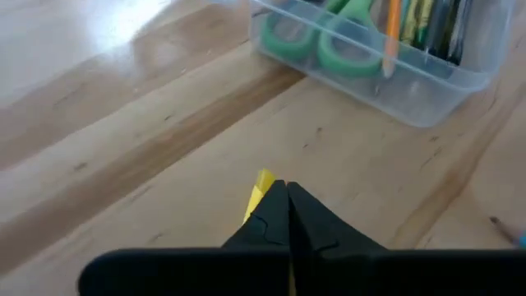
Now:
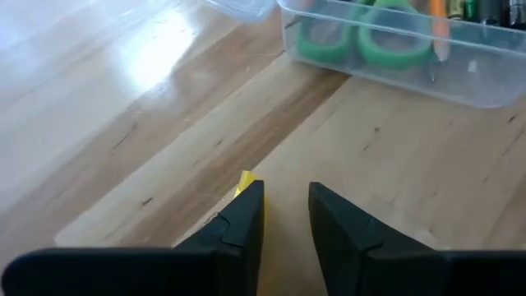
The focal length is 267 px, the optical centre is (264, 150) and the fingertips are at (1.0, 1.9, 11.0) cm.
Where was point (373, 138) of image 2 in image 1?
[315, 137]
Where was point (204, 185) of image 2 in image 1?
[143, 157]
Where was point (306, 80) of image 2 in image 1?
[265, 72]
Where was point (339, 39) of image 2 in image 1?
[302, 39]
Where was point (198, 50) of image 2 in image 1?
[166, 20]
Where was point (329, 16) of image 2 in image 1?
[295, 16]
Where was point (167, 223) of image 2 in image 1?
[98, 190]
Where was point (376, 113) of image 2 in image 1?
[323, 114]
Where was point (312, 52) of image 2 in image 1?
[275, 46]
